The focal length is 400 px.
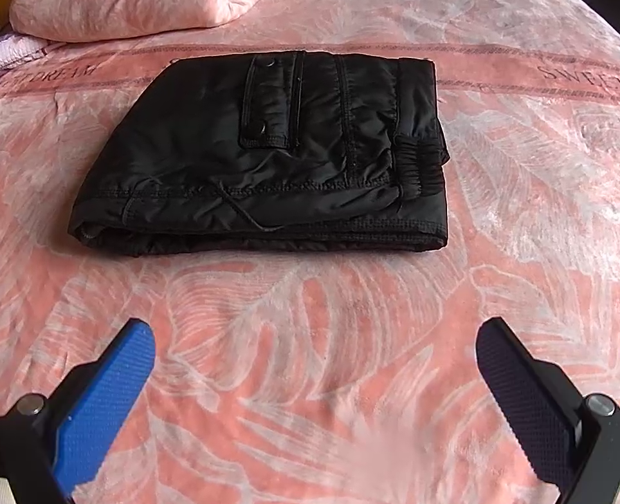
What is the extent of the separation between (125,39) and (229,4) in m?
0.237

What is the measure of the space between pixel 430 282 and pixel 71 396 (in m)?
0.265

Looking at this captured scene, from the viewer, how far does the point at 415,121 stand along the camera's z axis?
30.4 centimetres

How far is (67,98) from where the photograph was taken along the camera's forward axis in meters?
0.554

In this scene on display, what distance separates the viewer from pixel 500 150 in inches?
14.57

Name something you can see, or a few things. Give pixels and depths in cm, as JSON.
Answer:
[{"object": "pants", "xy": [276, 159], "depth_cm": 30.4}]

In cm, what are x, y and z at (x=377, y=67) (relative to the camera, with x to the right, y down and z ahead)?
(6.2, -16.9, 33.1)

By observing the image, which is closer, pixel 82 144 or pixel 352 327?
pixel 352 327

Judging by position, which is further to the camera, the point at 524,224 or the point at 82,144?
the point at 82,144

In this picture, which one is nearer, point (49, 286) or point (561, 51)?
point (49, 286)

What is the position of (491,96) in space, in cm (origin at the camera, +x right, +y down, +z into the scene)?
(22.7, -18.9, 42.8)

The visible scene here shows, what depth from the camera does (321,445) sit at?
0.233 meters

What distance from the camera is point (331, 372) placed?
10.41 inches

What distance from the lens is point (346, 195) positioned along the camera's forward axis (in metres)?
0.284

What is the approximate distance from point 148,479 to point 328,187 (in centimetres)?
24.8

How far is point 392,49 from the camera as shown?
1.709ft

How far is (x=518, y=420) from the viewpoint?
0.271ft

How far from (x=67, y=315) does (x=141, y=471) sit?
0.162 m
